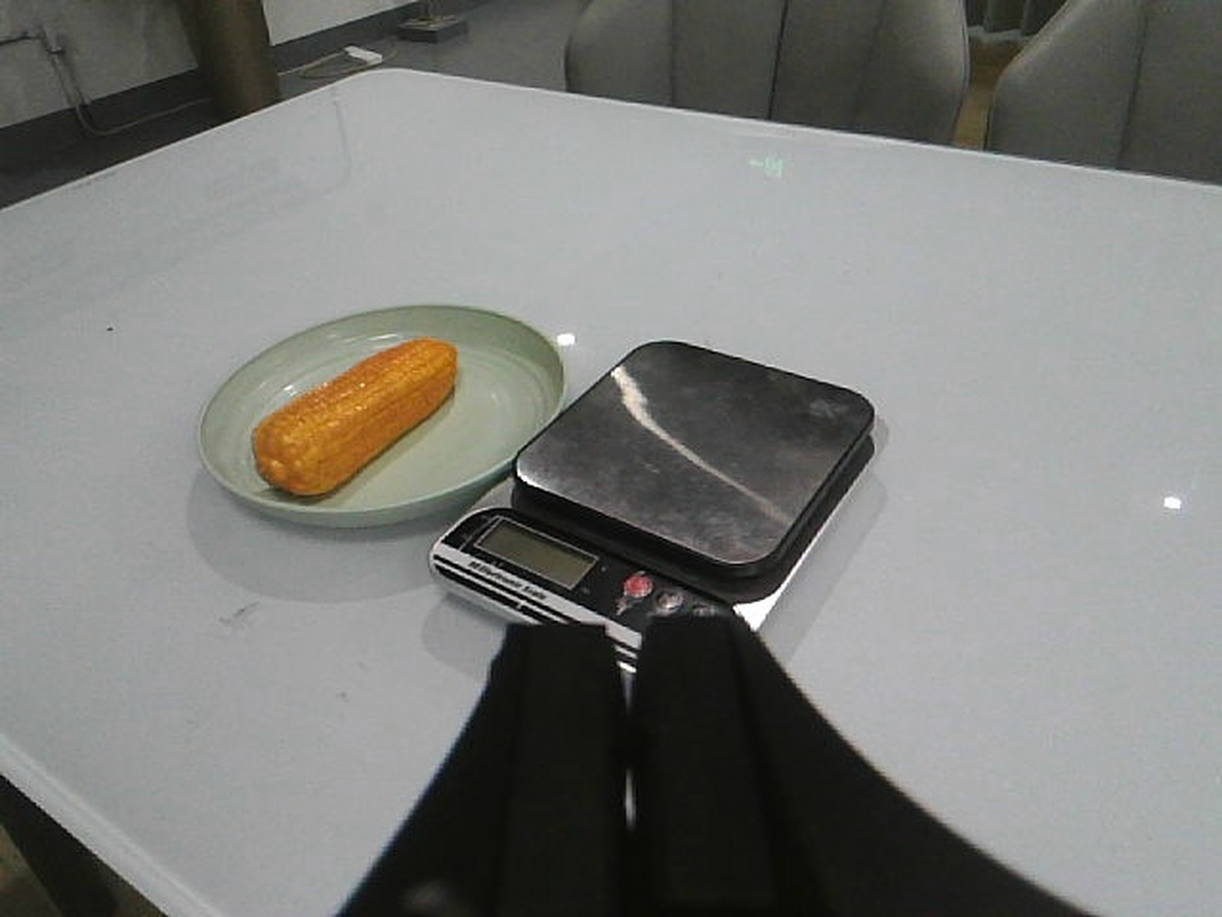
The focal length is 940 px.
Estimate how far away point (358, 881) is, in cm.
32.4
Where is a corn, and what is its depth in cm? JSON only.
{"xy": [312, 447], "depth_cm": 45.5}
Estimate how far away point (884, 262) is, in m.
0.664
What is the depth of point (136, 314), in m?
0.668
